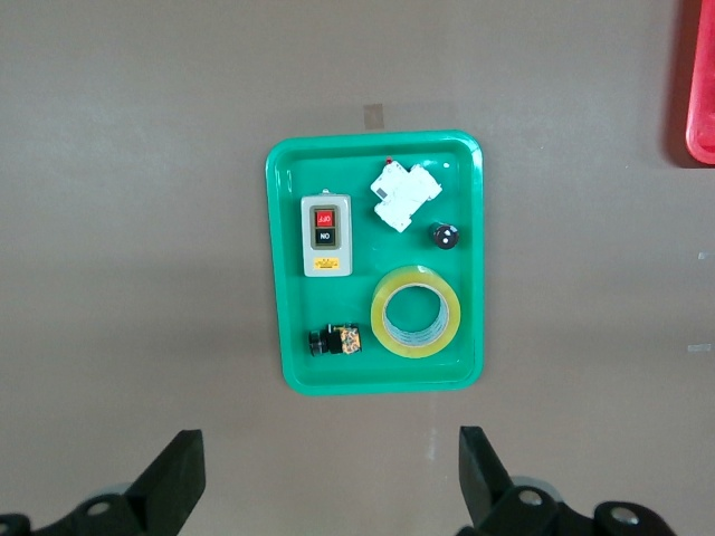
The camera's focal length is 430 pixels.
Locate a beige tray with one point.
I don't see any beige tray in this image.
Distance, the surface at (647, 475) to the surface at (383, 45)? Tell me briefly.
It's about 0.695 m.
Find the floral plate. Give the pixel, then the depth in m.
The camera can't see the floral plate from here.
For this image, determine the depth of the surface at (464, 164). Tell me briefly.
Maybe 0.529 m.
